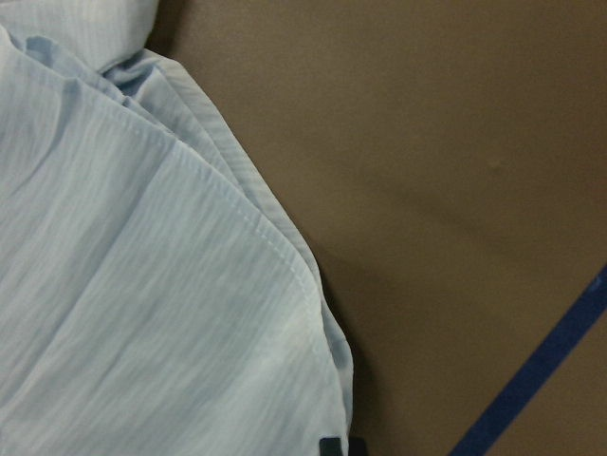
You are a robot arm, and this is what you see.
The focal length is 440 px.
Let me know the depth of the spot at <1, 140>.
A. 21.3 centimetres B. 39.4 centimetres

A

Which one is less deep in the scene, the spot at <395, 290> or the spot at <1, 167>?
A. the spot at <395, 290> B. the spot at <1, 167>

A

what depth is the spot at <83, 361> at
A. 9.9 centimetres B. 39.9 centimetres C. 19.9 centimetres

C

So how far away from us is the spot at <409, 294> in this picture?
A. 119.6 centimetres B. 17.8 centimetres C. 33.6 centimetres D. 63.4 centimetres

B

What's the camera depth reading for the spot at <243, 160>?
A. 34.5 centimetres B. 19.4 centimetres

B

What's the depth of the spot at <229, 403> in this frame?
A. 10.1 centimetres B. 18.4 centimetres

B

